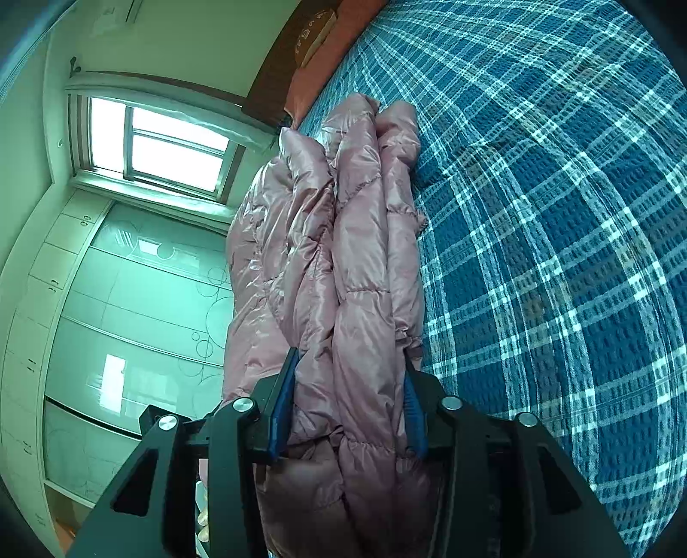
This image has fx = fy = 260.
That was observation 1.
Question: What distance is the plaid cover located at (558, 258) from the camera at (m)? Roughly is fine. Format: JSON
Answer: {"result_m": 0.08}

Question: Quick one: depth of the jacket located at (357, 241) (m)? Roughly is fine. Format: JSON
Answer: {"result_m": 0.12}

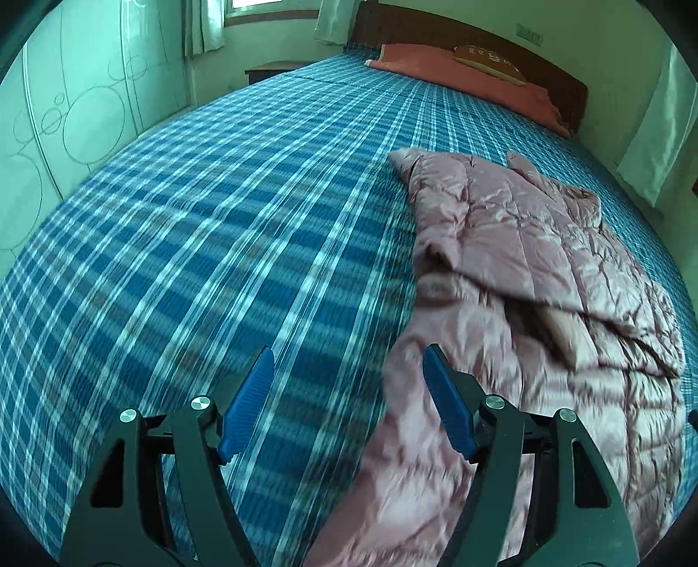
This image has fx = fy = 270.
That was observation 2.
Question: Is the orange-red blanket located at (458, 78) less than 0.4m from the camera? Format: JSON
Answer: {"result": false}

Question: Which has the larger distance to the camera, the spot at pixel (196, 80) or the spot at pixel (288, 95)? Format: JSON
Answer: {"result": "spot at pixel (196, 80)"}

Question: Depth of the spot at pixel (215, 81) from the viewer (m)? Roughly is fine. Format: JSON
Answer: {"result_m": 1.53}

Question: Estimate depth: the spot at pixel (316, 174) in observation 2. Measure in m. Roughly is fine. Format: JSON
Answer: {"result_m": 0.27}

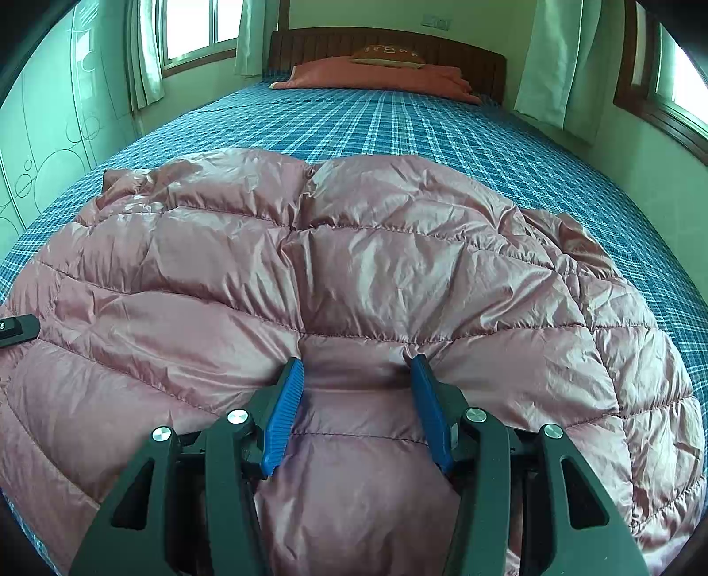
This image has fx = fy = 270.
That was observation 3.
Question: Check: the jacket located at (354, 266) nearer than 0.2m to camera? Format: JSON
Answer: {"result": true}

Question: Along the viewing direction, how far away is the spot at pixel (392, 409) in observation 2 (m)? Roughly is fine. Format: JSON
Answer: {"result_m": 0.12}

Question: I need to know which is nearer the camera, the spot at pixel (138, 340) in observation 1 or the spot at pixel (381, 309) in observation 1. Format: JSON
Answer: {"result": "spot at pixel (381, 309) in observation 1"}

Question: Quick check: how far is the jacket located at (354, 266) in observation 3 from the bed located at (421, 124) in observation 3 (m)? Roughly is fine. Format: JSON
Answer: {"result_m": 0.47}

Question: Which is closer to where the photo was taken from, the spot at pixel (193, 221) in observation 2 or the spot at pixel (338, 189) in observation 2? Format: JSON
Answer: {"result": "spot at pixel (193, 221) in observation 2"}

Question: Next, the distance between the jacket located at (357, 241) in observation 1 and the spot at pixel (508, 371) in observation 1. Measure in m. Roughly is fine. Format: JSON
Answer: {"result_m": 0.09}

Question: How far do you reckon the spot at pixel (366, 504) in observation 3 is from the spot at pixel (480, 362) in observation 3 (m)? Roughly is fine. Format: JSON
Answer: {"result_m": 0.08}

